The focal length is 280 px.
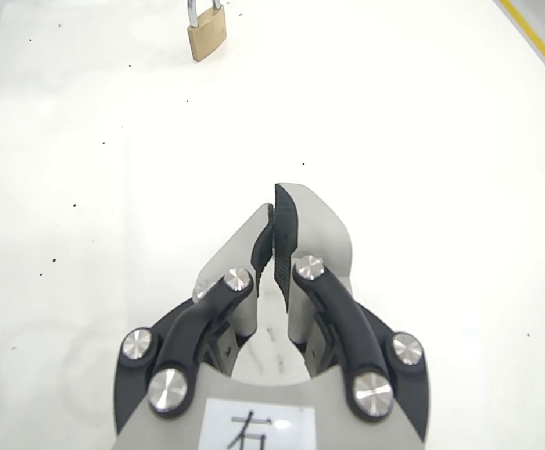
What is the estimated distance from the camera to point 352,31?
0.913 feet

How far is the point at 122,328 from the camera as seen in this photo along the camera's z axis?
0.175m

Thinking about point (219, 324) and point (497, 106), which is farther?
point (497, 106)

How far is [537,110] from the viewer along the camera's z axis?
0.878 feet

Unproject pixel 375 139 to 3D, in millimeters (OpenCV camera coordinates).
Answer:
(89, -73, 236)

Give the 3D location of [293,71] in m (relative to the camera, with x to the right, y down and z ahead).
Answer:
(0.020, -0.147, 0.253)

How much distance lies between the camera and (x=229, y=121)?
230mm

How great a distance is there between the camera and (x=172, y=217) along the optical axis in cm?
20.0

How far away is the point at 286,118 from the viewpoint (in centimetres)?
23.6

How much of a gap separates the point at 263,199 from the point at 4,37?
0.337 metres

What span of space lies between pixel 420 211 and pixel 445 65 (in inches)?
6.87

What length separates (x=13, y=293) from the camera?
175 mm

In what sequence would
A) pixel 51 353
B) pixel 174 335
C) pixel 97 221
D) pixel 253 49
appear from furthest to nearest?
1. pixel 253 49
2. pixel 97 221
3. pixel 51 353
4. pixel 174 335

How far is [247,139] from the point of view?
226mm

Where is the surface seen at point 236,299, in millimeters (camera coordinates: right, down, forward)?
(-10, 21, 80)

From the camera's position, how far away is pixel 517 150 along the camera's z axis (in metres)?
0.248

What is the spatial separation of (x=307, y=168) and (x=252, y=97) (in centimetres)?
8.5

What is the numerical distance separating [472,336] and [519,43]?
34.3 cm

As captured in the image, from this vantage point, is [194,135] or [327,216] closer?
[327,216]

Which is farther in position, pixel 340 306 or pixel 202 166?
pixel 202 166

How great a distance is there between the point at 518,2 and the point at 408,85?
2418 mm

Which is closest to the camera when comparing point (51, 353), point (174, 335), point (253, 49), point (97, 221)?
point (174, 335)

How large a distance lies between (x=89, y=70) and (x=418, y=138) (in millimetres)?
311
